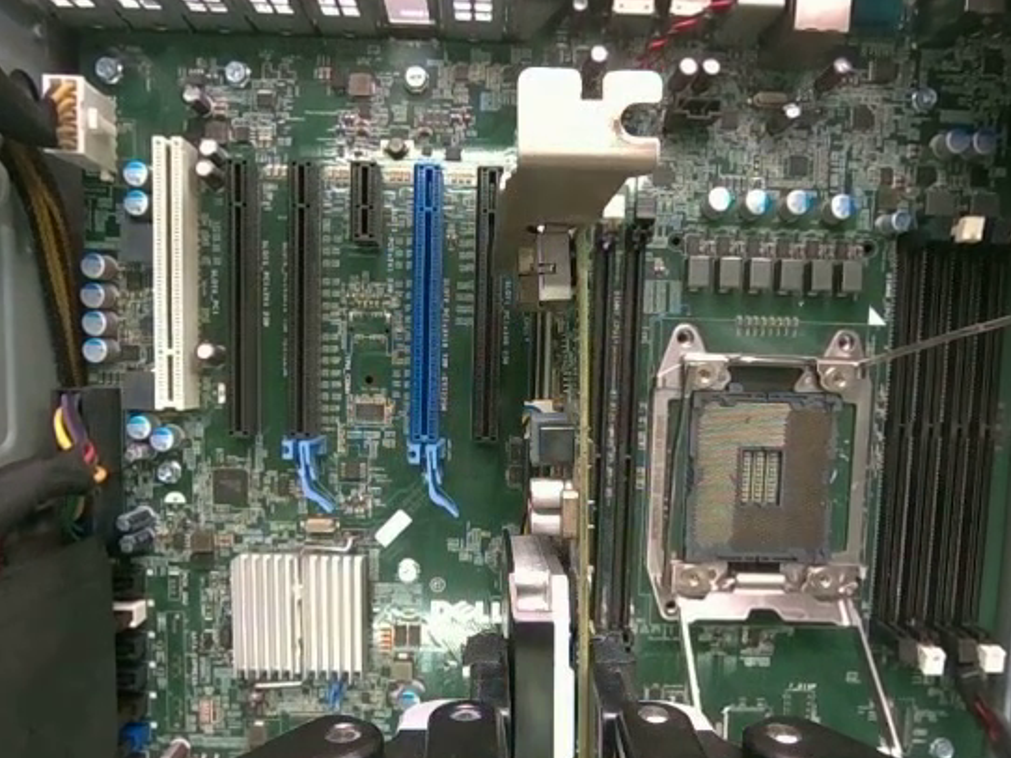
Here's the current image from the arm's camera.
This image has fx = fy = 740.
What's the spatial distance between the empty CPU socket seen at x=761, y=463 and the gpu seen at x=543, y=620? Measure in meters. 0.148 m.
Estimate the empty CPU socket seen at x=761, y=463's real width, not how big it looks in the image. Measure in meters. 0.078 m.
At what distance from the camera does the gpu seen at x=543, y=620 appear? Measure in meters. 0.134 m.
What is the distance between the camera and the empty CPU socket seen at x=761, y=463? Measure in meters. 0.254 m.
